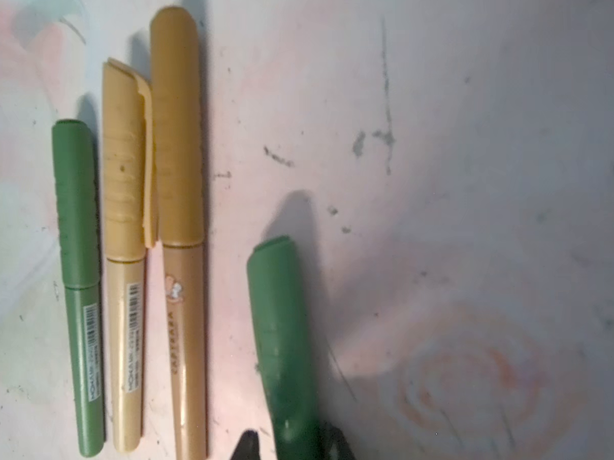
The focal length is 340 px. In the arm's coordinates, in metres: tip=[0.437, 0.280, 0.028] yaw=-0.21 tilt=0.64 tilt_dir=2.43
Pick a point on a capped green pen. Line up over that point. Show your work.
Capped green pen: pixel (280, 334)
Going straight down, the gripper lands at: (283, 448)
Offset right in the image ≈ 0.000 m
Offset up in the image ≈ 0.032 m
Image right, in the arm's axes = (cos(yaw), sin(yaw)) = (cos(-0.21), sin(-0.21)) = (0.978, -0.208)
Image up, in the arm's axes = (-sin(yaw), cos(yaw)) = (0.208, 0.978)
Move = offset right × image right + offset up × image up = 0.000 × (0.978, -0.208) + 0.032 × (0.208, 0.978) = (0.007, 0.031) m
Target = tip + move = (0.437, 0.280) + (0.007, 0.031) = (0.444, 0.311) m
Distance to move = √(0.007² + 0.031²) = 0.032 m
Already lined up (within 0.02 m)? 0.032 ≥ 0.02, so no
